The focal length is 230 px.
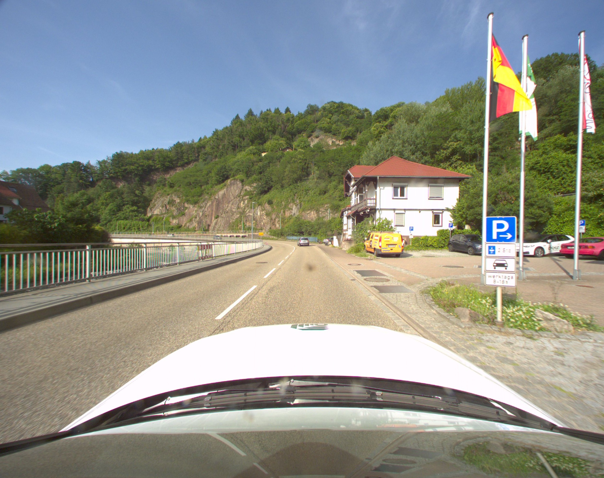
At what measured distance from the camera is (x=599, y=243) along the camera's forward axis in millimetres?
12759

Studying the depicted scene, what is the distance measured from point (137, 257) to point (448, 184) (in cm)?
2683

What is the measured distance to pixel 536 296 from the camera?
5379 mm

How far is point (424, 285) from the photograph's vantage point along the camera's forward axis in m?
7.12

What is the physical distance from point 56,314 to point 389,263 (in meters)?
13.2

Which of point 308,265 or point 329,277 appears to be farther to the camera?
point 308,265

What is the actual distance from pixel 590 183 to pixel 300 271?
22.3 metres

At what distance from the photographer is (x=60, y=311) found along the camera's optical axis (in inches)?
188

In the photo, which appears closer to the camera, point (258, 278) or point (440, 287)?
point (440, 287)

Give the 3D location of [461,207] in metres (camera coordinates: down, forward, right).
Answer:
(-3.05, 23.01, 15.77)

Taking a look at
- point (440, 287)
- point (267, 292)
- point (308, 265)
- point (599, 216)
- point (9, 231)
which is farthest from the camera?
point (9, 231)

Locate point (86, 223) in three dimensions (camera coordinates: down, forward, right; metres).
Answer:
(-2.90, 46.64, -45.30)

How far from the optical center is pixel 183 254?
1233 cm

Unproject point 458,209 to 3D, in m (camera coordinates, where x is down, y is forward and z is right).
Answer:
(-2.92, 23.50, 15.89)

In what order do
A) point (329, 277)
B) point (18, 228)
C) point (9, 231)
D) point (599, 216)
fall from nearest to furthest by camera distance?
point (329, 277) → point (599, 216) → point (9, 231) → point (18, 228)

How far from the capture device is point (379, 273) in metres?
9.66

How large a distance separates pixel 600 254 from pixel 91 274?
78.1 ft

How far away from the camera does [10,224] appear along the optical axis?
3391cm

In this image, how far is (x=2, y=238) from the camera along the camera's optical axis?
3344 centimetres

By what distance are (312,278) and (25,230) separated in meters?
53.3

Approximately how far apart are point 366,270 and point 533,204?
1706cm

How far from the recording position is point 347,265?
12.4 metres

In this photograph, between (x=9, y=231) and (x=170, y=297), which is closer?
(x=170, y=297)
